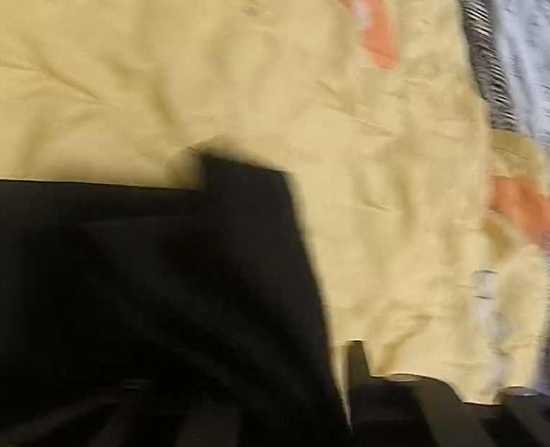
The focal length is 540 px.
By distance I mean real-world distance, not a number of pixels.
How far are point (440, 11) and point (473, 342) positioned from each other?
343 mm

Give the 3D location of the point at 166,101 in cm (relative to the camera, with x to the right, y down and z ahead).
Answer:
(-4.0, -4.4, 18.8)

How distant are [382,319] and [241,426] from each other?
19.0 cm

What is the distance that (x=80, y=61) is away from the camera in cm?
16.3

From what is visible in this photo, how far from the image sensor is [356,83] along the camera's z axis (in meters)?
0.305

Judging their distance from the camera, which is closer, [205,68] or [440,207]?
[205,68]

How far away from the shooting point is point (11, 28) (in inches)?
5.71

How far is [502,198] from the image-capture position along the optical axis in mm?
511

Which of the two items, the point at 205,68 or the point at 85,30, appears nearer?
the point at 85,30

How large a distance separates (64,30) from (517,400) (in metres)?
0.166

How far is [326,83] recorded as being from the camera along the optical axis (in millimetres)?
278

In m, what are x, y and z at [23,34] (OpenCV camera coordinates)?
(-0.081, -0.058, 0.148)

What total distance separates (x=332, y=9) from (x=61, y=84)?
0.200 meters

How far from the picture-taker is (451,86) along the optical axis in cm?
46.8

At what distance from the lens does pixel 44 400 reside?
0.123 meters

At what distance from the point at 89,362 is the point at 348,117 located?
200 mm

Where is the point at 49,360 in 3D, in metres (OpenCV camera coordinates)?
(-0.059, 0.035, 0.126)

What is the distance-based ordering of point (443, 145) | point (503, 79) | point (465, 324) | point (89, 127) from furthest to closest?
1. point (503, 79)
2. point (443, 145)
3. point (465, 324)
4. point (89, 127)

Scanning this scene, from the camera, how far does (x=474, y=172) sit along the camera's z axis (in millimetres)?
465

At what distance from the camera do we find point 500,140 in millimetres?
590

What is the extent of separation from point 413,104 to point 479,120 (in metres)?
0.186

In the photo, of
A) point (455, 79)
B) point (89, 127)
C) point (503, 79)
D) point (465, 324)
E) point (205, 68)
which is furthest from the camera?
point (503, 79)

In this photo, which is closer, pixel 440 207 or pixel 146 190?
pixel 146 190
